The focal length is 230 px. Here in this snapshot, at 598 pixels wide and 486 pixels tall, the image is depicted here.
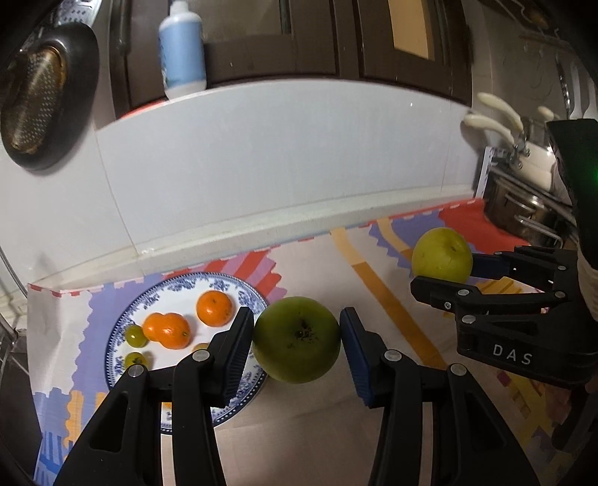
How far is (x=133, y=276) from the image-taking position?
0.299 meters

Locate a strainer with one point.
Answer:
(34, 97)

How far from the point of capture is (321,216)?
348 mm

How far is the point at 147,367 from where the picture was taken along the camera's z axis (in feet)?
0.615

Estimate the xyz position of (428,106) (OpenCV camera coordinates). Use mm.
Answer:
(232, -258, 290)

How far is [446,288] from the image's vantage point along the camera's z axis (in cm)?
12.1

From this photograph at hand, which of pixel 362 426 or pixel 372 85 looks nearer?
pixel 362 426

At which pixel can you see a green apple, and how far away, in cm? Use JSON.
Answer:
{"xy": [297, 339], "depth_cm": 10.3}

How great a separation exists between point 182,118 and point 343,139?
22.2 centimetres

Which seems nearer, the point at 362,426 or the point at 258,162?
the point at 362,426

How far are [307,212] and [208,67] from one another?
280mm

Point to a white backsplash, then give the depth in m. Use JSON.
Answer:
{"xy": [284, 157], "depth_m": 0.292}

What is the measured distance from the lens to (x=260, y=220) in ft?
1.100

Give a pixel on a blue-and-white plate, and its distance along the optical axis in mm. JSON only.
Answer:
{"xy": [179, 292], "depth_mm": 282}

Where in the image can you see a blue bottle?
[183,49]

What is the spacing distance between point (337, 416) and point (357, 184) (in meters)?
0.322

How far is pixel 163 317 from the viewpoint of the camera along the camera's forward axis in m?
0.211

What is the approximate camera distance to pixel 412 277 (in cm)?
28.5

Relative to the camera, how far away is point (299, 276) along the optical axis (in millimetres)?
306

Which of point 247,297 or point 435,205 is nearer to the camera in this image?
point 247,297

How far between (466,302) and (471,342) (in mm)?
27

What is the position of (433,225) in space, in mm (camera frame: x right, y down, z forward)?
(260, -55, 377)
